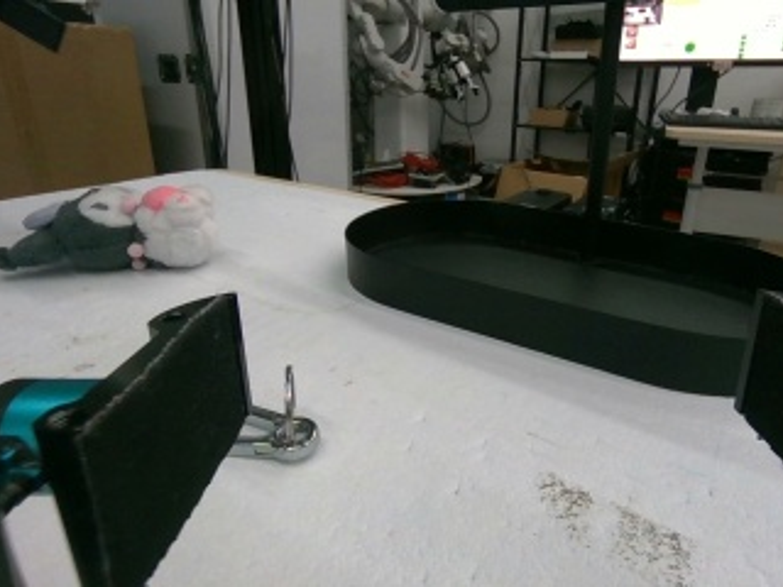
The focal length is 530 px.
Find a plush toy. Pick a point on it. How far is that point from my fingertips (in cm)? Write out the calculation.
Where the fingertips would meet: at (477, 323), depth ~ 11.2 cm
Plush toy: at (116, 228), depth ~ 34.4 cm
Forward = object depth - fingertip depth = 34.4 - 11.2 = 23.2 cm
Right of the fingertips ~ -21.6 cm
Down from the fingertips ~ -4.8 cm
Straight-line distance = sqrt(forward**2 + right**2 + down**2) = sqrt(23.2**2 + (-21.6)**2 + (-4.8)**2) = 32.1 cm
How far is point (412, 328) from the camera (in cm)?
28.6
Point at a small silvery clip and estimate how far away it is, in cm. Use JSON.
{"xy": [285, 443], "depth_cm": 18.9}
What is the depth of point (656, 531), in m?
0.162
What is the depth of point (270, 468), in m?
0.187
